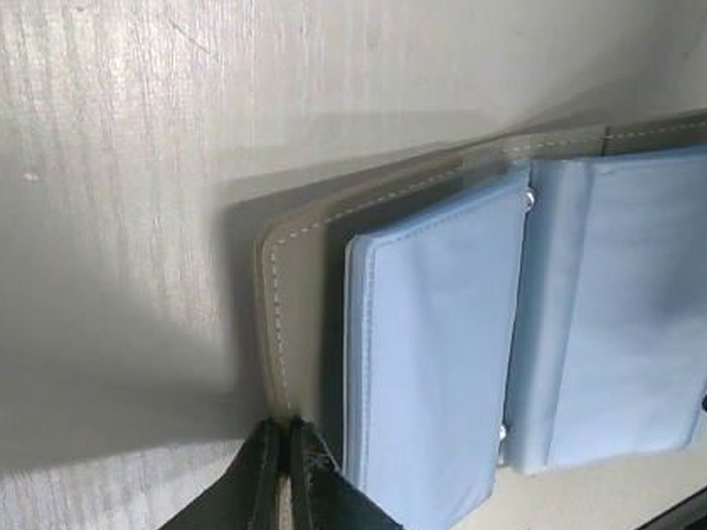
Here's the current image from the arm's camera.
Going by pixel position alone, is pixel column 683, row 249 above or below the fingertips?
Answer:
Above.
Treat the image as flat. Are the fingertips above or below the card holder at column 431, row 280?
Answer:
Below.
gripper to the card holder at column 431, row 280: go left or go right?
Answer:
Right.
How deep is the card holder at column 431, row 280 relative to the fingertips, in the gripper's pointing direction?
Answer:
23 mm.
